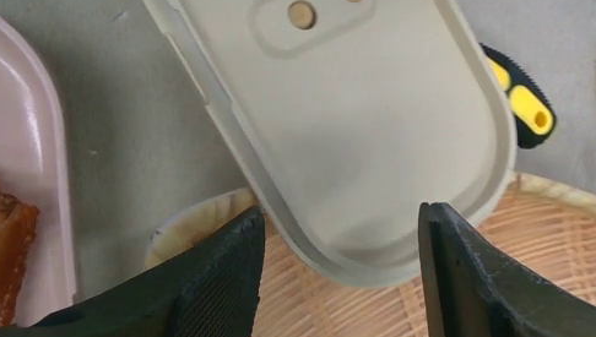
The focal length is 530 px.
<question>How far is the spot at pixel (510, 227) from me, looking through this camera?</question>
<answer>0.226 meters</answer>
<question>How far is the spot at pixel (299, 115) from me, looking through this camera?</question>
<answer>0.170 meters</answer>
<question>How far is the spot at pixel (158, 178) from me, looking through this camera?</question>
<answer>0.196 meters</answer>
<question>How far is the spot at pixel (5, 15) from me, looking through this camera?</question>
<answer>0.171 meters</answer>
<question>How far is the spot at pixel (254, 54) from me, looking through this camera?</question>
<answer>0.165 meters</answer>
<question>How far is the spot at pixel (32, 39) from me, looking through this camera?</question>
<answer>0.175 meters</answer>
